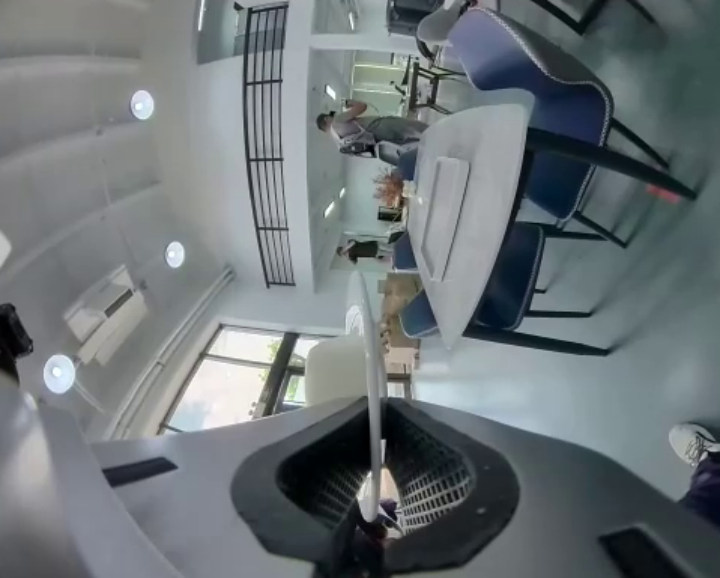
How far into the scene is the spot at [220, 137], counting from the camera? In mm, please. 3750
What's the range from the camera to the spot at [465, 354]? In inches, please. 80.9
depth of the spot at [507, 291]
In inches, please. 29.8
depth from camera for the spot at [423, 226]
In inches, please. 40.2
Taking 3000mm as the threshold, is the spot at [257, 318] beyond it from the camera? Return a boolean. true
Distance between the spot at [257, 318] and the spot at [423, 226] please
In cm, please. 492.6
